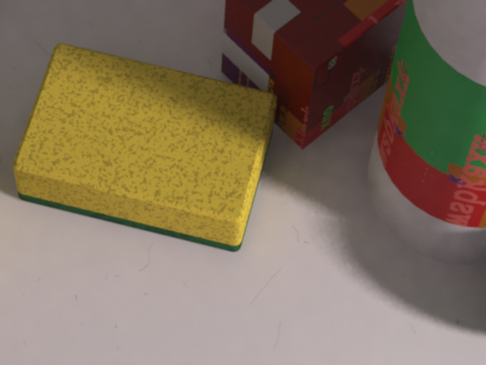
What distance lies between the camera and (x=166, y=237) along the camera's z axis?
0.74 m

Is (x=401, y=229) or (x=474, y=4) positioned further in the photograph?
(x=401, y=229)

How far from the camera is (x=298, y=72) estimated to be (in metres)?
0.72

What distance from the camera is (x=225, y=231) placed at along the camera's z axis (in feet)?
2.37

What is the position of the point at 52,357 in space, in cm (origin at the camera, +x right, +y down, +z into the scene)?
(-8.5, 7.8, 71.4)

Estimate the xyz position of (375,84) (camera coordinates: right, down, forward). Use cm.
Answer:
(6.4, -4.8, 77.6)

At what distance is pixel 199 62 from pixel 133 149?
8.1 cm

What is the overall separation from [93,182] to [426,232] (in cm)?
15.2

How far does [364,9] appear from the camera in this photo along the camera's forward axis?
2.358 feet

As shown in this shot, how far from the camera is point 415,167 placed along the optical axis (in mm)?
687

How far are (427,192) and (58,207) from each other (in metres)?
0.17

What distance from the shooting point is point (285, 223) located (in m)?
0.75

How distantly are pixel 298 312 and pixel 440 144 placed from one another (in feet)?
0.39

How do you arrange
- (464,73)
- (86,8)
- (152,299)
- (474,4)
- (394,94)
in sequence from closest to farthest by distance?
1. (474,4)
2. (464,73)
3. (394,94)
4. (152,299)
5. (86,8)

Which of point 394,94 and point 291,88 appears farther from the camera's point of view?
point 291,88

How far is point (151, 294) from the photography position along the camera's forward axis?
0.73m

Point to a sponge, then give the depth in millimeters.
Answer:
[145,147], 726 millimeters

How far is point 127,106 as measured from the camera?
73.6cm
